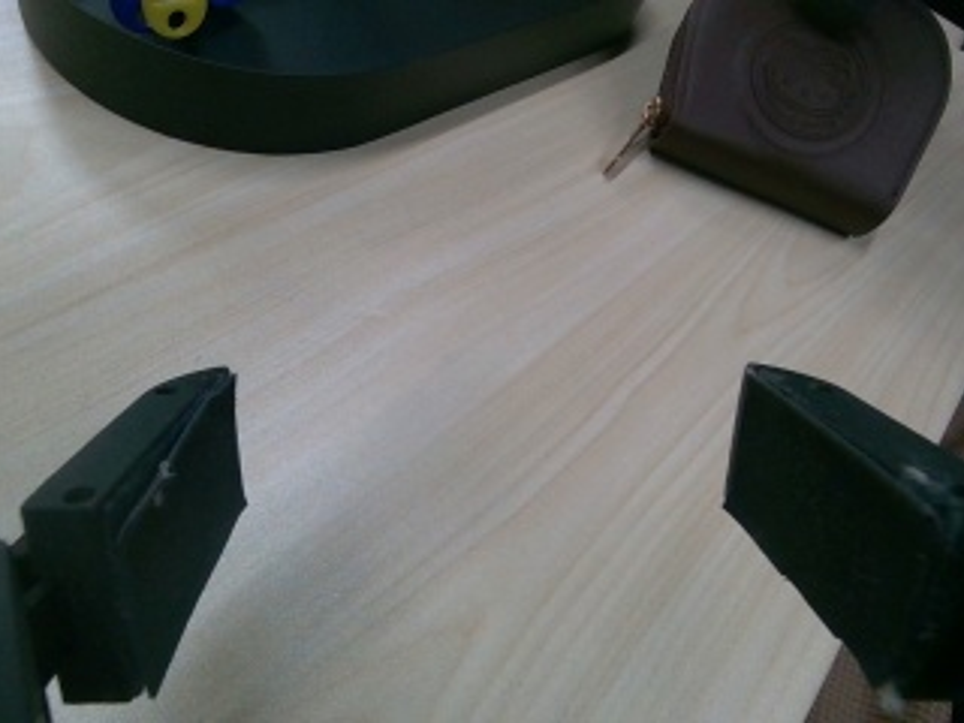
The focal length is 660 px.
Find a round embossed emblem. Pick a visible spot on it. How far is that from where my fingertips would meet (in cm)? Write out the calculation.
Where the fingertips would meet: pixel (477, 405), depth ≈ 11.4 cm
Round embossed emblem: pixel (814, 76), depth ≈ 26.5 cm
Ahead = object depth - fingertip depth = 26.5 - 11.4 = 15.1 cm
Right of the fingertips ≈ 15.1 cm
Down from the fingertips ≈ -12.4 cm
Straight-line distance = √(ahead² + right² + down²) = √(15.1² + 15.1² + (-12.4)²) = 24.7 cm
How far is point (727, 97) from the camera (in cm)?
25.9
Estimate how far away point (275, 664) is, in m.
0.134
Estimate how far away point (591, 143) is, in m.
0.260
